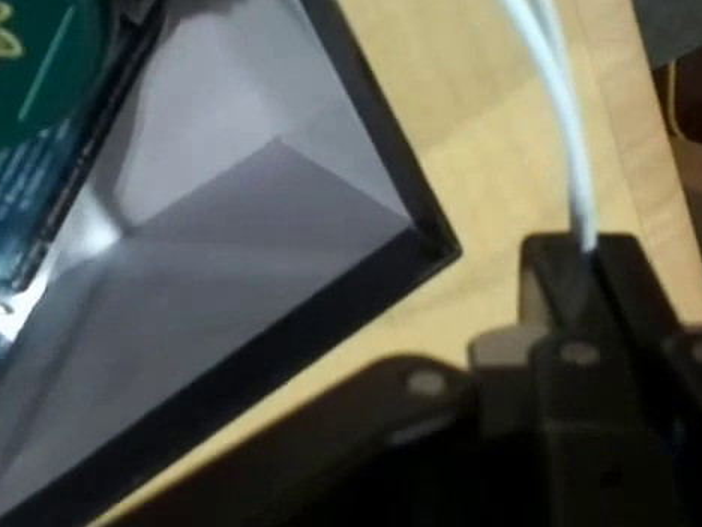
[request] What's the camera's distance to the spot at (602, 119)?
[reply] about 343 millimetres
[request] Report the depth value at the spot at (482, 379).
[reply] about 133 millimetres
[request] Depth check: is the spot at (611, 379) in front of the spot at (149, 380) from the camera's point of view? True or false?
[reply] true
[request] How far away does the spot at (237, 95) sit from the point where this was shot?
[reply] about 293 millimetres
